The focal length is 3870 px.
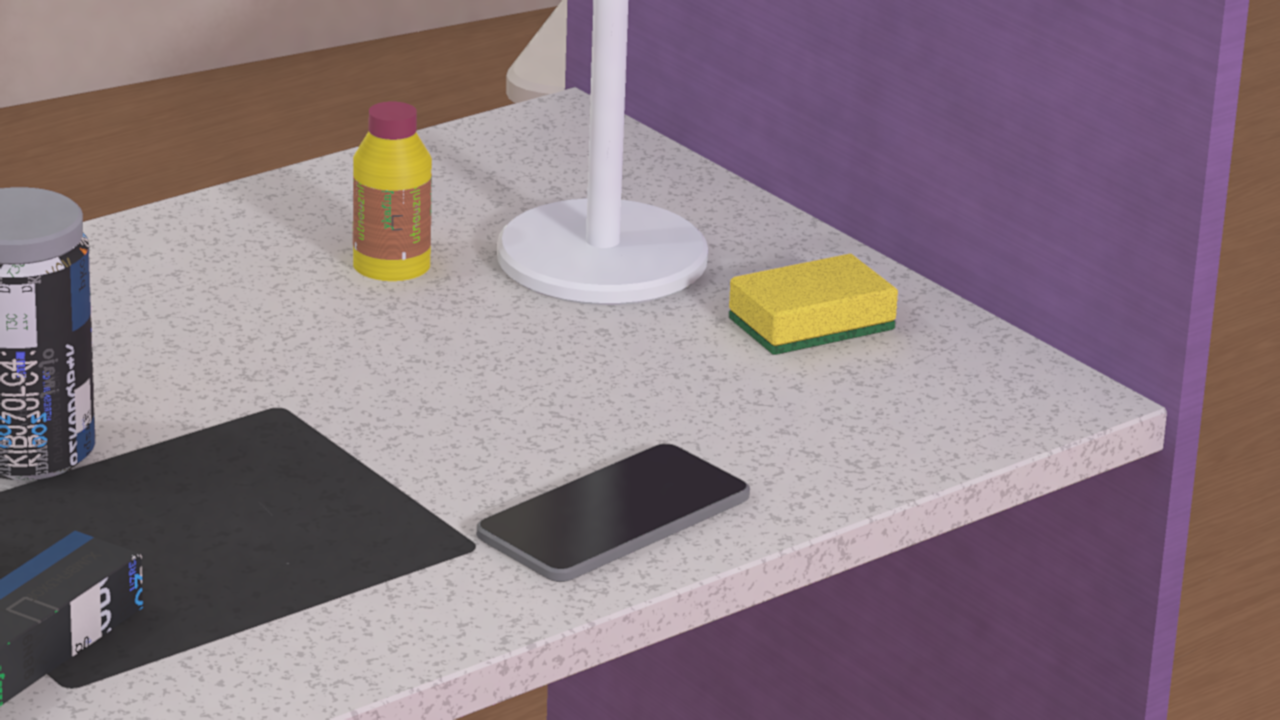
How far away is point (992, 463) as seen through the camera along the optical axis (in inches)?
89.02

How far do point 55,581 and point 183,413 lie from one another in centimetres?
26.3

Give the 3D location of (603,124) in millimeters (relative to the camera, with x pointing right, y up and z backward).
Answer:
(-23, 148, -2431)

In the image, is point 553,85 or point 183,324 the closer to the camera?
point 183,324

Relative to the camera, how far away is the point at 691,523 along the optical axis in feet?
7.15

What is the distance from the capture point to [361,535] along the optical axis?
84.99 inches

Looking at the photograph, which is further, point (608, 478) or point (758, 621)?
point (758, 621)

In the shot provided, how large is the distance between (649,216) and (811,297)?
17.4 cm

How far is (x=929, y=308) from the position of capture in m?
2.44

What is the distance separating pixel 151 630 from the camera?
6.761ft

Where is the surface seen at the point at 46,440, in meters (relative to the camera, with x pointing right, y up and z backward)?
(-0.335, -0.045, -2.187)

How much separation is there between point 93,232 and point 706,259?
0.40m

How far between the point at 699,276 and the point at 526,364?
0.534 feet

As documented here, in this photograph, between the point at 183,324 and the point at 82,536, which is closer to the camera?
the point at 82,536

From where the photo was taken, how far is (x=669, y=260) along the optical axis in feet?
8.06

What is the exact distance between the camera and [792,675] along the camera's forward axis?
8.894 feet

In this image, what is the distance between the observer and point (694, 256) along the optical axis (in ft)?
8.08
